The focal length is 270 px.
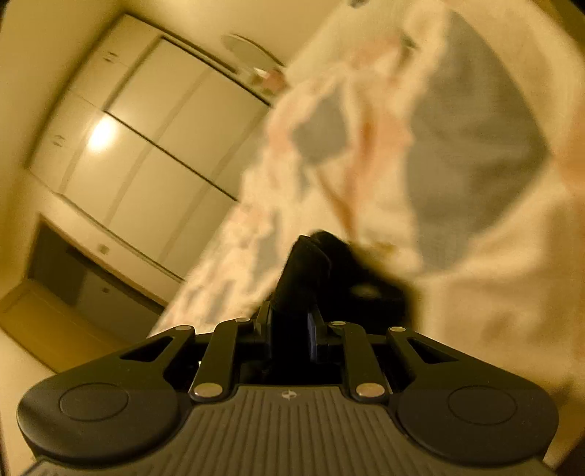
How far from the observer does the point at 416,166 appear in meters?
0.197

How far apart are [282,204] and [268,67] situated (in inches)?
58.63

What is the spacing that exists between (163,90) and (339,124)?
2272 millimetres

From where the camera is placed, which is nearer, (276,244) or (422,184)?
(422,184)

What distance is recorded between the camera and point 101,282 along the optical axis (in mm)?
3252

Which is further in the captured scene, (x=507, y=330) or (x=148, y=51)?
(x=148, y=51)

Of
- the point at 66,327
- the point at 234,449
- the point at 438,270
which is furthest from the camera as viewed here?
the point at 66,327

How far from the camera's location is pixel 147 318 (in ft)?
11.586

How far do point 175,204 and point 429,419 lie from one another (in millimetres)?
2418

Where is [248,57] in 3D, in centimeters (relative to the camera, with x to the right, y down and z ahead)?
(-30.7, -134.1, 153.3)

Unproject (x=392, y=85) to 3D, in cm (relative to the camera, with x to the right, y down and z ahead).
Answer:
(11.0, -18.0, 24.4)

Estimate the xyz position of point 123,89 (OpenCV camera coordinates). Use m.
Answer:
(-1.506, -1.426, 1.766)

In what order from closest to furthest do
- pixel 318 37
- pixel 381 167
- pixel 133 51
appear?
pixel 381 167 < pixel 318 37 < pixel 133 51

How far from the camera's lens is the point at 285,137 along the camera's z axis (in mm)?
468

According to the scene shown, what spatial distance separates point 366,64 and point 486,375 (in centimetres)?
42.1

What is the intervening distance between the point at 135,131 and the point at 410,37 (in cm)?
240.0

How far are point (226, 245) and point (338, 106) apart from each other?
76.9 cm

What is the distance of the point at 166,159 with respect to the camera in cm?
205.9

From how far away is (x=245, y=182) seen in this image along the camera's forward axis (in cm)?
117.0

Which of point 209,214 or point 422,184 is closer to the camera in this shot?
point 422,184

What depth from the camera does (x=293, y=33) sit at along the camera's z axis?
1013 millimetres

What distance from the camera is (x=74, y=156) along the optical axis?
1.807 m

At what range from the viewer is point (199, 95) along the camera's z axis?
1.967 metres
